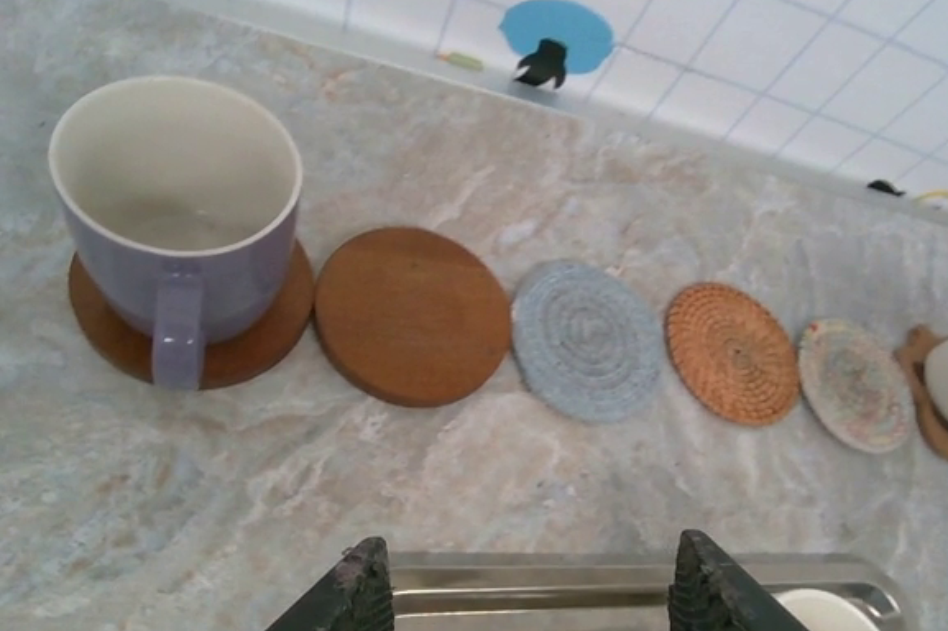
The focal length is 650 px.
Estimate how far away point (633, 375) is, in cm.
39.7
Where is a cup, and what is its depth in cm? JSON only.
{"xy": [173, 196], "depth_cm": 30.5}
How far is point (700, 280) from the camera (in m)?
0.467
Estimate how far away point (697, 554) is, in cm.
8.4
